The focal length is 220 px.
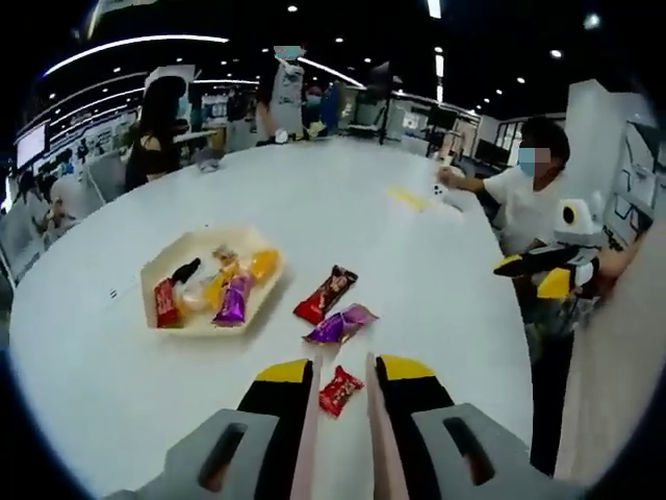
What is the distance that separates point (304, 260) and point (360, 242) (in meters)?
0.114

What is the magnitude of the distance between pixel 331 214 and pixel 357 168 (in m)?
0.462

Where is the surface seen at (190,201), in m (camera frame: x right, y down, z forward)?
(-0.383, -0.141, 0.464)

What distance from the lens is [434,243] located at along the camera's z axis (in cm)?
42.2

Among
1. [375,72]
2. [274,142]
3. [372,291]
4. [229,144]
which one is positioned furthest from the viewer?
[229,144]

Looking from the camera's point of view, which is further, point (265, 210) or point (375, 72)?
point (375, 72)

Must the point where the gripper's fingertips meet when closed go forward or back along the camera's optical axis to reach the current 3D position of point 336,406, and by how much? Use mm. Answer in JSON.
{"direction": "forward", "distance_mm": 38}

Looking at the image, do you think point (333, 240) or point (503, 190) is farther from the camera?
point (503, 190)

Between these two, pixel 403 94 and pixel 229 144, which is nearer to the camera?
pixel 229 144

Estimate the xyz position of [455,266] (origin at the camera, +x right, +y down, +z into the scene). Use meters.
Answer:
(0.213, 0.018, 0.366)

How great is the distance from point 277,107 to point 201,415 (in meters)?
1.539

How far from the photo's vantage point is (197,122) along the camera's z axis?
2534 millimetres

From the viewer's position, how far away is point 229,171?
0.681 metres

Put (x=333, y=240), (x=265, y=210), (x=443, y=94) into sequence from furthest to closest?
(x=443, y=94) > (x=265, y=210) > (x=333, y=240)

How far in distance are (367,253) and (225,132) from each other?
4407mm

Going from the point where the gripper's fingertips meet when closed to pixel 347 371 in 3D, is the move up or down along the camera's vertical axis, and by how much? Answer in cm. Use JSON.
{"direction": "down", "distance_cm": 6.3}

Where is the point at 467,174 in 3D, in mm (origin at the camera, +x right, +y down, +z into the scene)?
(1833, -1168, 2612)

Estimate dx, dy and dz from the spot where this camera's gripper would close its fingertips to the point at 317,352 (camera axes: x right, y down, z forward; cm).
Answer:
(-2.0, 4.9, 8.8)

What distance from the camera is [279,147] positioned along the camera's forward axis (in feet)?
3.604

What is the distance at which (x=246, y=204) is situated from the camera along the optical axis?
18.36 inches

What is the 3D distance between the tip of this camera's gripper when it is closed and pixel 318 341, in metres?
0.093

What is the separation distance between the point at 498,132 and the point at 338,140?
6041 mm

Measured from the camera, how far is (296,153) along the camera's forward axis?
964 millimetres

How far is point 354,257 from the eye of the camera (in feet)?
1.152

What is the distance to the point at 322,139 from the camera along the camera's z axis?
4.956 ft

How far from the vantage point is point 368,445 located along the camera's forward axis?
13.7 cm

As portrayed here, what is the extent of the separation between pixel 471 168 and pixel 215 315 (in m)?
3.286
